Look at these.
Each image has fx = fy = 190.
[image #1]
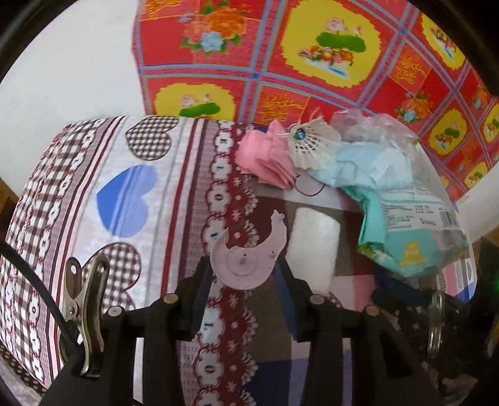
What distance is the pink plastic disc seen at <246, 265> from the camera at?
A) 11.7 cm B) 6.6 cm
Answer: A)
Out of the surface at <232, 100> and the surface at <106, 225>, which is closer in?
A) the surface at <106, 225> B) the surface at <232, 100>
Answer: A)
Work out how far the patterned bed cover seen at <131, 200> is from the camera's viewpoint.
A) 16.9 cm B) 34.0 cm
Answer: A)
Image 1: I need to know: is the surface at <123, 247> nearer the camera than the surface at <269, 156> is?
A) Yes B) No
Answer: A)
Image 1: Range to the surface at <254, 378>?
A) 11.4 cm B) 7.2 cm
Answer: A)
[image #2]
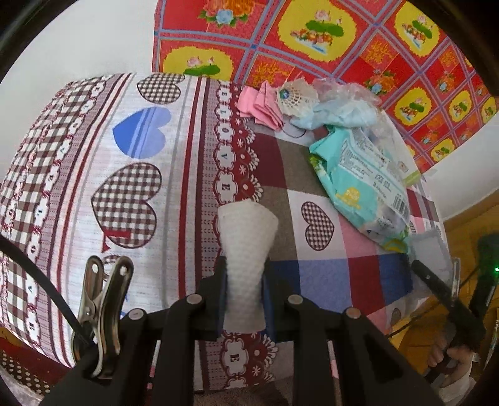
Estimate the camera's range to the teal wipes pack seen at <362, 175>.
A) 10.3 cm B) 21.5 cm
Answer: B)
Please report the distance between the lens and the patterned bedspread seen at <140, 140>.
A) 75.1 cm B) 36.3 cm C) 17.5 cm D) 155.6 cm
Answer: C)
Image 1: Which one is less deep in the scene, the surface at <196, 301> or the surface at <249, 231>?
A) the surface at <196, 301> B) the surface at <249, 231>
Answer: A)
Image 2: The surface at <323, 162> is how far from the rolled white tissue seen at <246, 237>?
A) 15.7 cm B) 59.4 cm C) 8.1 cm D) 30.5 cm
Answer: A)
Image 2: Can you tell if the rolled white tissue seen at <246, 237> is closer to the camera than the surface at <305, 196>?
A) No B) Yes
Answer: B)
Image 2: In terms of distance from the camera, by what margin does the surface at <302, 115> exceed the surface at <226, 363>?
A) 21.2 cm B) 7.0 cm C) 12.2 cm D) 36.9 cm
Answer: C)
